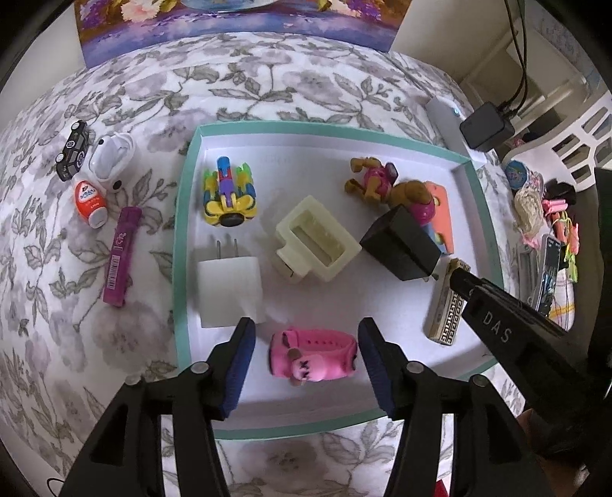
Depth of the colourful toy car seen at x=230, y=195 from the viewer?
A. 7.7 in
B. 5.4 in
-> B. 5.4 in
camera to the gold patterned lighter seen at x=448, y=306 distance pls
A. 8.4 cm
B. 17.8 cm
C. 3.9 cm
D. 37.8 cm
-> B. 17.8 cm
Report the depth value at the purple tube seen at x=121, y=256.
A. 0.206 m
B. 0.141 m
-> B. 0.141 m
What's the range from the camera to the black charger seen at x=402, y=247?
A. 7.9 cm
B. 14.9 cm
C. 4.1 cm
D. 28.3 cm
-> B. 14.9 cm
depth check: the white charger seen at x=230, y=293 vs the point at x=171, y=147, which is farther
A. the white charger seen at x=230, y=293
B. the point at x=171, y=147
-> B. the point at x=171, y=147
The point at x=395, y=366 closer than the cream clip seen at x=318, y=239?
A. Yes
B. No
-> A. Yes
